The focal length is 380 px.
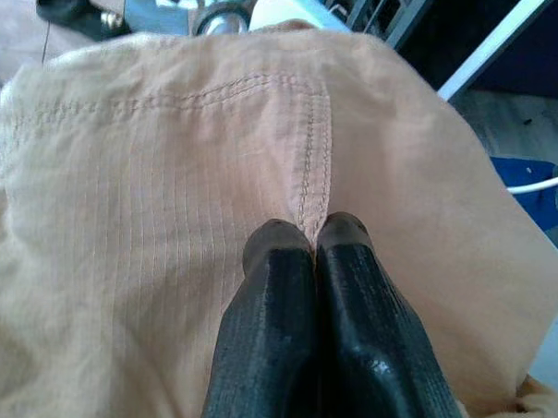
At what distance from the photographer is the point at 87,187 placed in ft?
0.34

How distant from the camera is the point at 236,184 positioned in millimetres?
108

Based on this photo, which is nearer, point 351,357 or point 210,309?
point 351,357

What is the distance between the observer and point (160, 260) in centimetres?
9.5

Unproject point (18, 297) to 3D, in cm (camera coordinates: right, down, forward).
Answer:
(-6.6, 2.2, 9.4)

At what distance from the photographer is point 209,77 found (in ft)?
0.40

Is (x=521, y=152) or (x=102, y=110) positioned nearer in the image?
(x=102, y=110)

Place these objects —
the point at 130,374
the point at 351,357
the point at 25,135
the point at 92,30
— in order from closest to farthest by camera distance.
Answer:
the point at 351,357
the point at 130,374
the point at 25,135
the point at 92,30

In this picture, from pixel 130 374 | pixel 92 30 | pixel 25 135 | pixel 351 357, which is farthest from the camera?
pixel 92 30

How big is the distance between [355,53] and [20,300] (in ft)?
0.44

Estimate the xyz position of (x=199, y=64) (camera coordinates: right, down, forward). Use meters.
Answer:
(-0.027, -0.048, 0.124)

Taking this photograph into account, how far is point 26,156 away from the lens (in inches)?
4.27

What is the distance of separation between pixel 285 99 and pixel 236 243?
45 mm

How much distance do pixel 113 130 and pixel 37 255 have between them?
0.04 m

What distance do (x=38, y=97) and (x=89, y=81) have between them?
0.02 meters

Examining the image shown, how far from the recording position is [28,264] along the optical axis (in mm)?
97

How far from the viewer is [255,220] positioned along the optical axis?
103 millimetres

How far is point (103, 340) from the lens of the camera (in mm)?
86

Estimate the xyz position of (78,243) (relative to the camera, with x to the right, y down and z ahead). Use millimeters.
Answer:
(-52, 9, 97)

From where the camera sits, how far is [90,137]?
0.358ft

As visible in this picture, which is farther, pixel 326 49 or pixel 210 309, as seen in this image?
pixel 326 49

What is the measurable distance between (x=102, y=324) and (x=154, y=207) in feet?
0.10

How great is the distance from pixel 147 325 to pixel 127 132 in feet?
0.19
